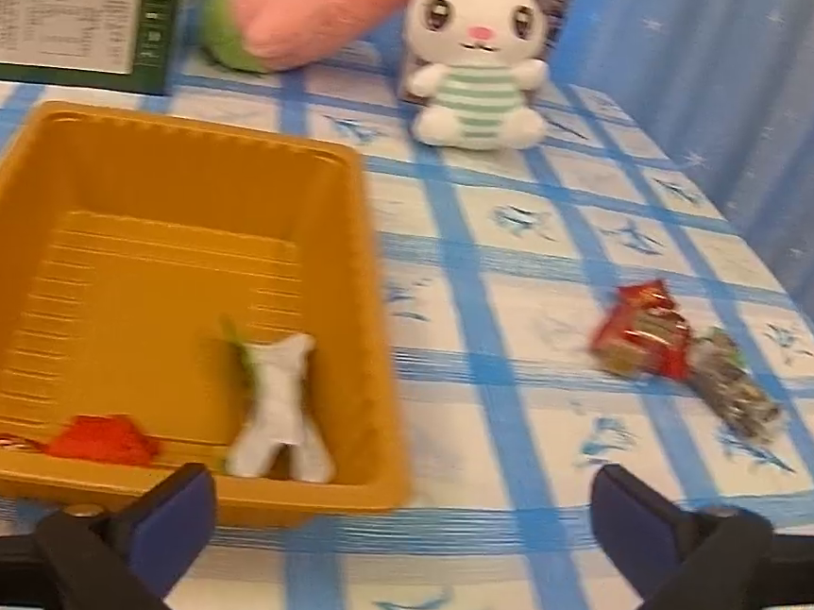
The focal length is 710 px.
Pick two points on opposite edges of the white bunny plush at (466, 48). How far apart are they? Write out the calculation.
Real span ≈ 11.7 cm
Endpoints: (408, 47), (540, 50)
Span in the image = √((540 − 408)² + (50 − 47)²) = 132 px
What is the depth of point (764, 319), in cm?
55.8
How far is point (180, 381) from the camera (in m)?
0.35
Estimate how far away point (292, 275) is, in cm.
43.7
